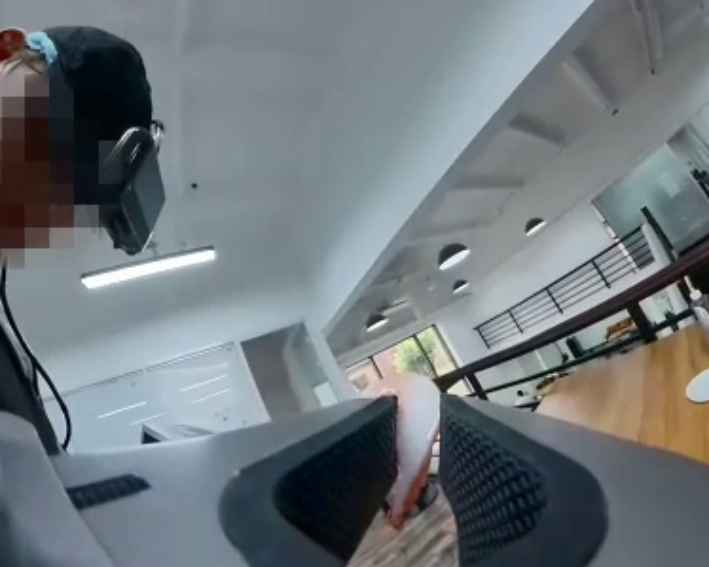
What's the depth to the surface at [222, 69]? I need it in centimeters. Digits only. 160
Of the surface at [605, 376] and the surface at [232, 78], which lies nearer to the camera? surface at [605, 376]
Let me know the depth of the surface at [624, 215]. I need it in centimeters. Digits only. 409
